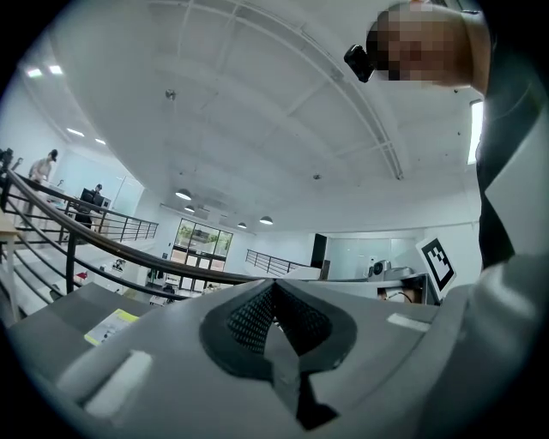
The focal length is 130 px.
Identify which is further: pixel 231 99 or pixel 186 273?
pixel 231 99

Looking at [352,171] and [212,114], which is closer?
[212,114]

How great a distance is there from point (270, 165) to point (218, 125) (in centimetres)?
182.3

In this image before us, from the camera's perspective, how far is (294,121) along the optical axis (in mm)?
2206

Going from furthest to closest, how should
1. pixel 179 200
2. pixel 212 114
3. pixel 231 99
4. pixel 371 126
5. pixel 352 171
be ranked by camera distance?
pixel 179 200
pixel 352 171
pixel 212 114
pixel 231 99
pixel 371 126

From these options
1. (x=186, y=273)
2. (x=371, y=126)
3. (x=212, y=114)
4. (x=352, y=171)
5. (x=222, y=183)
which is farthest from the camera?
(x=222, y=183)

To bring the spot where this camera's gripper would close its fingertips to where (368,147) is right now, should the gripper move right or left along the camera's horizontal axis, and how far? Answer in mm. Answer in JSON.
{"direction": "right", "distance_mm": 2022}

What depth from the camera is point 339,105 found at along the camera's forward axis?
5.395ft

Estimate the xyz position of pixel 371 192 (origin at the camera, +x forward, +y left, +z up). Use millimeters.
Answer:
(3116, -2742, 693)

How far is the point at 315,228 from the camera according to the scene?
14.724ft

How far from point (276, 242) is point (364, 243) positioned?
13.359 feet

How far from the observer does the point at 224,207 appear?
7.058m

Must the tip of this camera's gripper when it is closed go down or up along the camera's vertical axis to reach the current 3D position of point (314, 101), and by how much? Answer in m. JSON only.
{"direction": "up", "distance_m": 2.037}

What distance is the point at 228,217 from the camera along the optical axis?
7418mm

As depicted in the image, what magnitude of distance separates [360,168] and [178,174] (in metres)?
6.613

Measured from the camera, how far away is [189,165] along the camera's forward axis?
4103 millimetres

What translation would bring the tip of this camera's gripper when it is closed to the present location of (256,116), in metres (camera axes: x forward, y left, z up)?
(2.151, 0.369, 2.137)

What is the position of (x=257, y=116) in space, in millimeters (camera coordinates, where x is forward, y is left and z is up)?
(2257, 343, 2079)

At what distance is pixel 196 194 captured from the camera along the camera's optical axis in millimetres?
6218

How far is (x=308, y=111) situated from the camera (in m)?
1.957

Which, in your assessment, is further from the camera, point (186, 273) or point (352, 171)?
point (352, 171)

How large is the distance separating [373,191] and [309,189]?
213.7cm

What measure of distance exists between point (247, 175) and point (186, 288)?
7.220 metres

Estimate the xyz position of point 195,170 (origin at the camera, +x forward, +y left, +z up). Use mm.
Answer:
(4447, 3100, 1838)

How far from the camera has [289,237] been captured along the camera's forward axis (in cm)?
598.8

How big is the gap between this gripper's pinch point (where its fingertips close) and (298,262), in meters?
5.442

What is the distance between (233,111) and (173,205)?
614.0 cm
